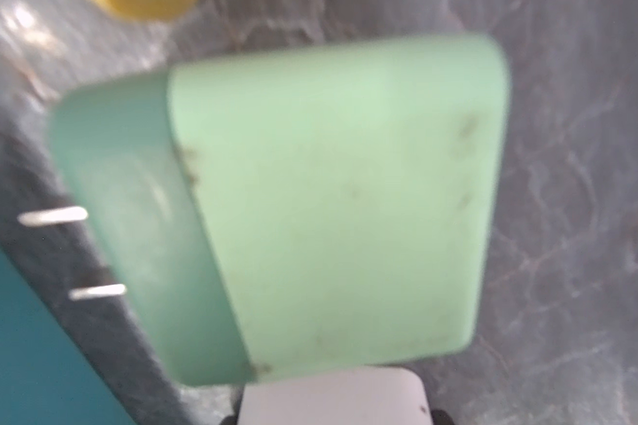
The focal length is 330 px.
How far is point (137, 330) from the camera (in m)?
0.081
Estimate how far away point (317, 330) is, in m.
0.043
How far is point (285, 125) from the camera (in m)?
0.031
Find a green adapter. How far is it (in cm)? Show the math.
Location: (282, 185)
Edge pixels: (95, 238), (495, 186)
Apparent size = sqrt((495 - 95)^2 + (238 - 186)^2) = 403 px
Real size ≈ 4.4 cm
Distance = focal length * real size / apparent size = 330 * 4.4 / 403 = 3.6 cm
